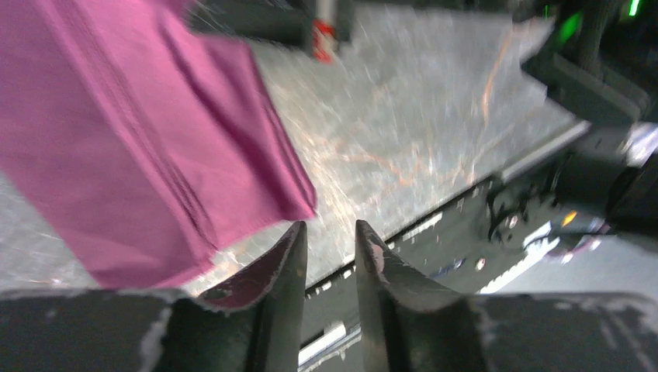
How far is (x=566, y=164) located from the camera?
13.49 inches

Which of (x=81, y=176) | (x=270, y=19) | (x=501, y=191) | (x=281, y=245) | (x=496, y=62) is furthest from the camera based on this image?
(x=501, y=191)

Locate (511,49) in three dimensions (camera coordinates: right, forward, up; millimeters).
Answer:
(162, 304, 125)

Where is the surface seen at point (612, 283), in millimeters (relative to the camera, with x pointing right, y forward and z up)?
(381, 454, -132)

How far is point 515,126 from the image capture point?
32.9 cm

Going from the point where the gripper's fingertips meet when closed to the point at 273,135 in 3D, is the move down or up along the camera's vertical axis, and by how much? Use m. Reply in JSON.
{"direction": "up", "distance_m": 0.057}

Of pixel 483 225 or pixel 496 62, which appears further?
pixel 483 225

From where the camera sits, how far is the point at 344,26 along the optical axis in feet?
0.541

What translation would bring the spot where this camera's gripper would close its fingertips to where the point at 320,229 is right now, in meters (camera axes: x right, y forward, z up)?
(-0.009, 0.132, -0.017)

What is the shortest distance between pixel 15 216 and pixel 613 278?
0.637 metres

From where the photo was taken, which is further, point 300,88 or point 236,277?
point 300,88

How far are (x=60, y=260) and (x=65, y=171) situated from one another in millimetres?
61

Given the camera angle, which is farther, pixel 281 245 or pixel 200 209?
pixel 200 209

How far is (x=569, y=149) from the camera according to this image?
13.98 inches

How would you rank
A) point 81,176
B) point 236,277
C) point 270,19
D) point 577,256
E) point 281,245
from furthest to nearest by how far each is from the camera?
point 577,256 → point 81,176 → point 270,19 → point 281,245 → point 236,277

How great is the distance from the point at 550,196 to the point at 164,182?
365mm

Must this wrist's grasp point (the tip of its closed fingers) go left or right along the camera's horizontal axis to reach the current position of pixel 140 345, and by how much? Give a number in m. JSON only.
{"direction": "left", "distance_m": 0.016}

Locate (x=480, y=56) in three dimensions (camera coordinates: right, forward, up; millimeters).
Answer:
(129, 294, 115)

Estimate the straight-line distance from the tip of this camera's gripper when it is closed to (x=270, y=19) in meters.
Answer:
0.124

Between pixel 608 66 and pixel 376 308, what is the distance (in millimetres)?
159

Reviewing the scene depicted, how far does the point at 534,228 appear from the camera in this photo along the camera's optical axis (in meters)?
0.363

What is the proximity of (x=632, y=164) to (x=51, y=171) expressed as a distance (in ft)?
1.500

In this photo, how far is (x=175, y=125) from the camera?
0.219 metres

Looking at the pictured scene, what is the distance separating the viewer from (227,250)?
0.258 m

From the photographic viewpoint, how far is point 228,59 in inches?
8.80

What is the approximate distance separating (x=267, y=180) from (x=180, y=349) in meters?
0.223

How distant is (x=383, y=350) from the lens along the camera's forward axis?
6.4cm
